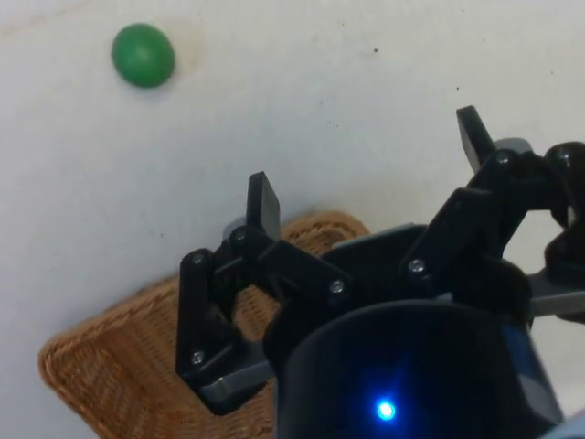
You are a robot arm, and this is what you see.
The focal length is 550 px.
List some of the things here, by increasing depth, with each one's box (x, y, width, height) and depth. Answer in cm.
green ball: [112, 23, 64, 65], 38.0 cm
brown wicker basket: [38, 212, 330, 227], 52.1 cm

